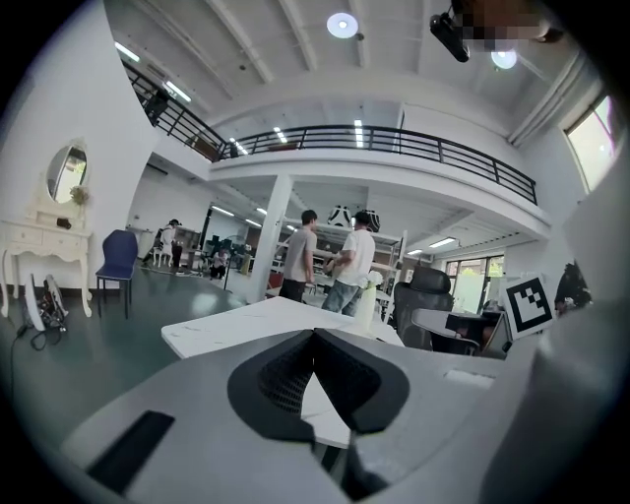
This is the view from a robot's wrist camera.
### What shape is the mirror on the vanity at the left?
Oval

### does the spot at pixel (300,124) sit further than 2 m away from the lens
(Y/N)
Y.

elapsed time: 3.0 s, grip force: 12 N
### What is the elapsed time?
3.0 s

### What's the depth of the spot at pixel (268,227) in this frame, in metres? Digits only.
2.38

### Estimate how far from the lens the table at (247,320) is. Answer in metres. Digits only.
0.51

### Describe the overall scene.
This is a fisheye view of a large, bright indoor workspace with white walls, a green floor and an upper level with a black railing. Two people stand talking near the middle, while a gripper with black fingers fills the foreground. A white vanity and a blue chair are on the left, and a black office chair is on the right.

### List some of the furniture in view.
Vanity, blue chair, office chair, white table

